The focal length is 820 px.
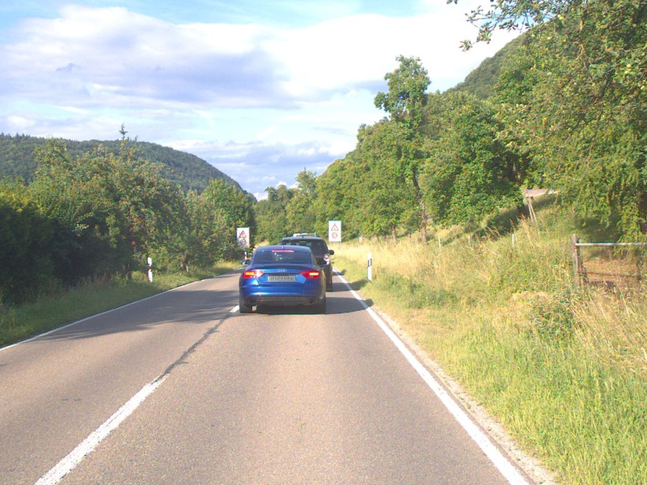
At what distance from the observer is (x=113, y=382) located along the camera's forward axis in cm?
882

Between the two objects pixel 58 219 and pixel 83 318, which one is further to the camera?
pixel 58 219

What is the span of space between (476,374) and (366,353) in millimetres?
2596

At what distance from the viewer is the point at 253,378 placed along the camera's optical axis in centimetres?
907

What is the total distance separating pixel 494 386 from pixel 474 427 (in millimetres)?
1322

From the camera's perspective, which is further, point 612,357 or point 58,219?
point 58,219

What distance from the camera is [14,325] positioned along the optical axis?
14.5 m

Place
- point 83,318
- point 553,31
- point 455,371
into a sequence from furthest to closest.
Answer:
1. point 83,318
2. point 455,371
3. point 553,31

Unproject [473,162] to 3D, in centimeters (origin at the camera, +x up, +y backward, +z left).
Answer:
(342, -3646, -671)

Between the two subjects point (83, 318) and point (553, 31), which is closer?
point (553, 31)

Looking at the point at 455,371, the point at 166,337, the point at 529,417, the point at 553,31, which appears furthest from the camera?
the point at 166,337

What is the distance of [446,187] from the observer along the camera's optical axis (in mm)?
37846

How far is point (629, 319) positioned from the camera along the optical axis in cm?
1010

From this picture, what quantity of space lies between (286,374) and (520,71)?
3021 cm

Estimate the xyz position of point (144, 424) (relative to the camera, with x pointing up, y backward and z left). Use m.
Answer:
(-1.43, -6.76, 1.47)

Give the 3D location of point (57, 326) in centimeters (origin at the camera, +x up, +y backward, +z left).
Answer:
(-151, -1544, 499)

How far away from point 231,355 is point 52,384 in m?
2.70

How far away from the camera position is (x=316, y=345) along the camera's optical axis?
1181cm

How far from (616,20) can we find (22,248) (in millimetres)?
22484

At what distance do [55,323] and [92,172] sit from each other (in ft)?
75.7

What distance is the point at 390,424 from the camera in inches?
270

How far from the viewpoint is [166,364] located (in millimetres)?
10127

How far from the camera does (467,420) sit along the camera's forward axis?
23.3 ft
